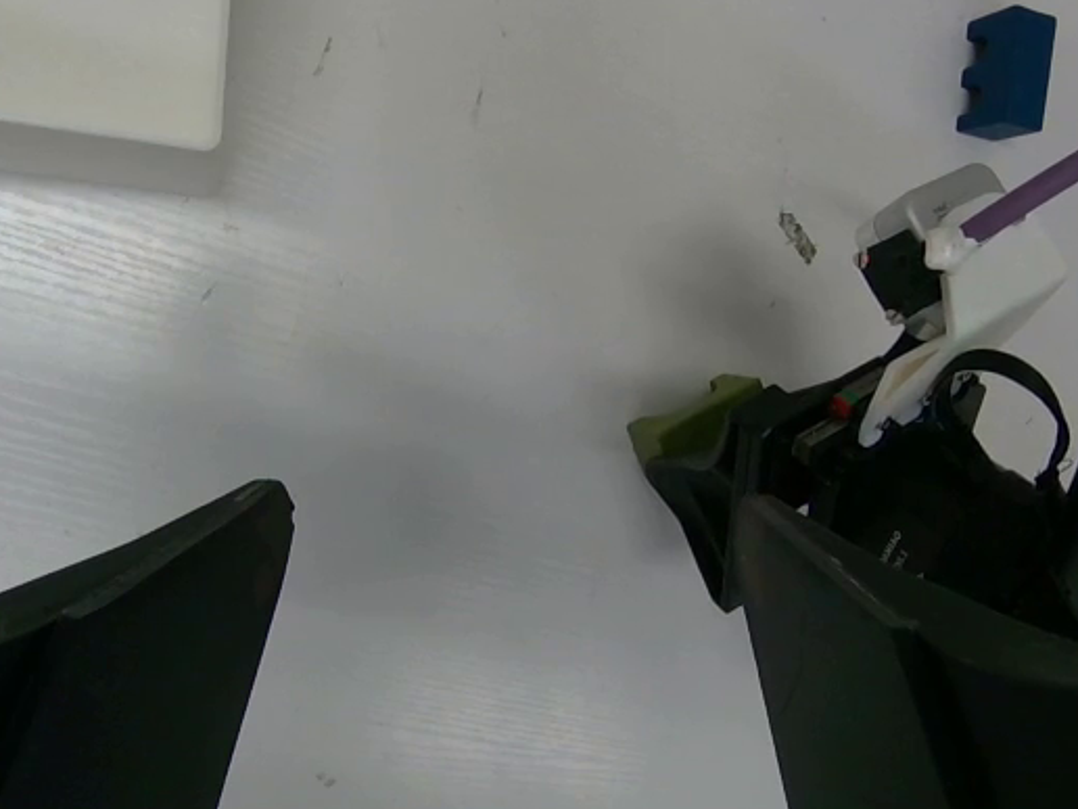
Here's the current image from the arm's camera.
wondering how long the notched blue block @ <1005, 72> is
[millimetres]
That's around 66mm.

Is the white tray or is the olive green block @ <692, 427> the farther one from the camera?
That would be the olive green block.

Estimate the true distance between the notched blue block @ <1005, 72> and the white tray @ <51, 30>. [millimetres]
Around 436mm, point to point.

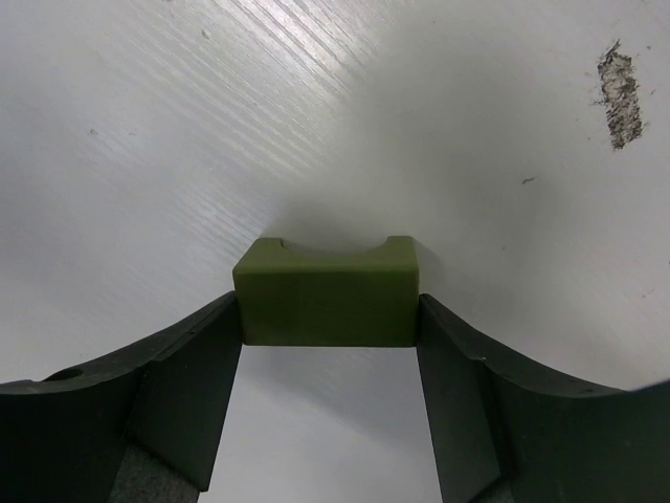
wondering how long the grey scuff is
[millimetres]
That's around 31mm.

